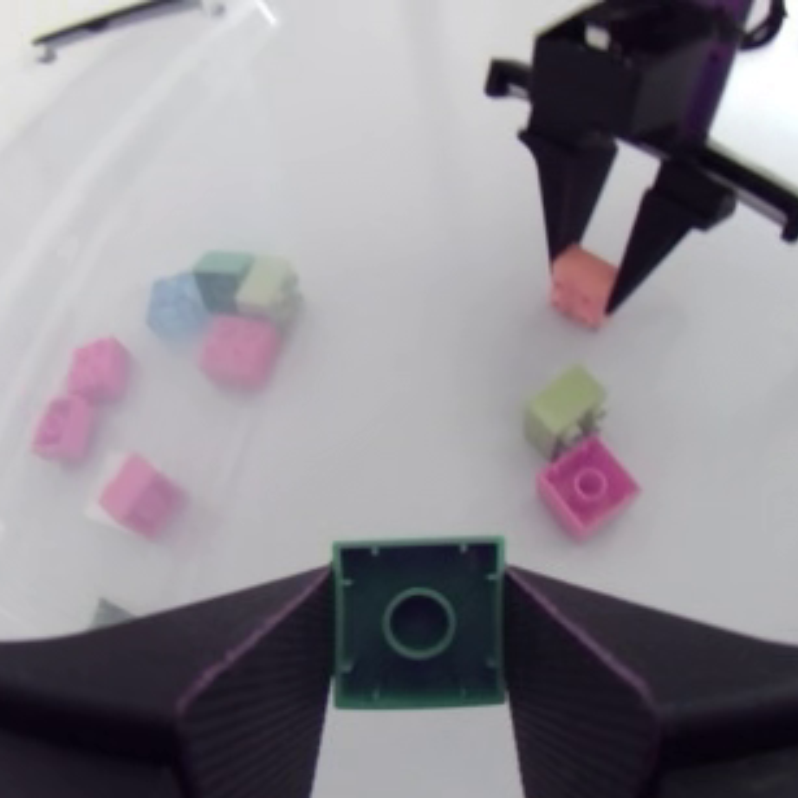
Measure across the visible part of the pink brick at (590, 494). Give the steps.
Actual span ≈ 3.3 cm
Edges: (561, 458), (610, 518)
Apparent span = √((610 - 561)² + (518 - 458)²) = 77 px
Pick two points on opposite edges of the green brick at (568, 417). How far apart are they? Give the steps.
Actual span ≈ 2.6 cm
Edges: (543, 388), (584, 435)
Apparent span = √((584 - 543)² + (435 - 388)²) = 62 px
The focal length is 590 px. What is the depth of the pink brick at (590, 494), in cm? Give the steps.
Depth = focal length × actual span / apparent span = 590 × 3.3 / 77 = 25.3 cm
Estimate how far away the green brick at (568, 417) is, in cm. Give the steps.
Depth = focal length × actual span / apparent span = 590 × 2.6 / 62 = 24.7 cm
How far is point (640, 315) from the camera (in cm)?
29.1
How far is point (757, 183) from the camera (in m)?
0.198
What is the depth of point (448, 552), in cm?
11.5
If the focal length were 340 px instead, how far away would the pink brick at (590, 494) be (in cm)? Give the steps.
Depth = focal length × actual span / apparent span = 340 × 3.3 / 77 = 14.6 cm
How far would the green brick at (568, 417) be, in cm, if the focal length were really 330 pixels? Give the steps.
Depth = focal length × actual span / apparent span = 330 × 2.6 / 62 = 13.8 cm
